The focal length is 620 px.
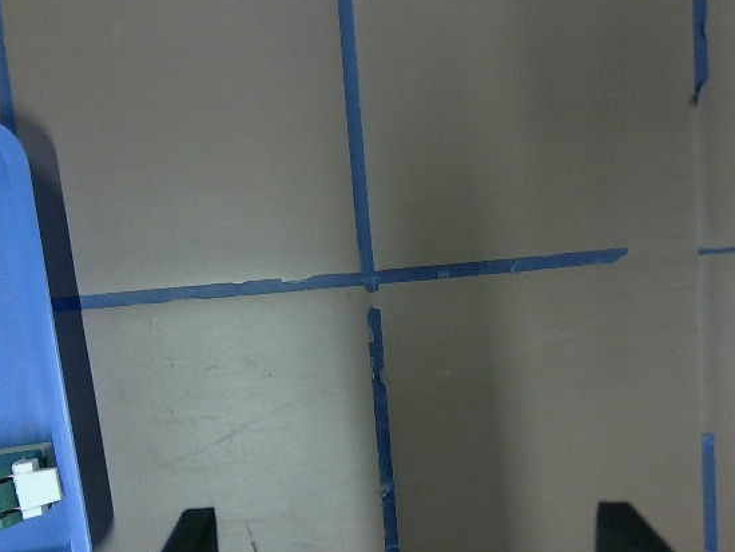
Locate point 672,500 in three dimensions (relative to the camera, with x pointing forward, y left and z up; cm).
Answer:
(46.3, -22.8, -16.8)

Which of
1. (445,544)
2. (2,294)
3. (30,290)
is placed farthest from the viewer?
(445,544)

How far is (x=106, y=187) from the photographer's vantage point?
16.95 inches

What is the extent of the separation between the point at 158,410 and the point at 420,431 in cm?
19.1

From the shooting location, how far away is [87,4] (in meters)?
0.420

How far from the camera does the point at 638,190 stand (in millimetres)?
444

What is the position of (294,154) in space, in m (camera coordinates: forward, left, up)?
(0.434, 0.051, 0.085)

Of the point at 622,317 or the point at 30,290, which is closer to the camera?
the point at 30,290

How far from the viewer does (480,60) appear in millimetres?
433

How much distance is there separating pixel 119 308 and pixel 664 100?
41.0cm

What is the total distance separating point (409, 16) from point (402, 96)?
0.175 feet

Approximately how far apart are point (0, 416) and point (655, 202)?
1.616 ft

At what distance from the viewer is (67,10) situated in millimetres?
420

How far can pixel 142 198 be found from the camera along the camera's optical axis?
43.2 centimetres

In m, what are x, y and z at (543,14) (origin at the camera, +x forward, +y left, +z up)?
(0.432, -0.120, 0.179)

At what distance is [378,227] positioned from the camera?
17.32 inches

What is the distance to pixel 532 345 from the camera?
45.1 cm

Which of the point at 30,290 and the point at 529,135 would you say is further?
the point at 529,135

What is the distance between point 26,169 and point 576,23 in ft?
1.249

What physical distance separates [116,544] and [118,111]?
31.4 cm

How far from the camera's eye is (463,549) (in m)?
0.461

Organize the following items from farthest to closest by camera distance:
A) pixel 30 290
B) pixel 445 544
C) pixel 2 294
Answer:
pixel 445 544 > pixel 2 294 > pixel 30 290

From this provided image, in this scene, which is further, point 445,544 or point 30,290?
point 445,544
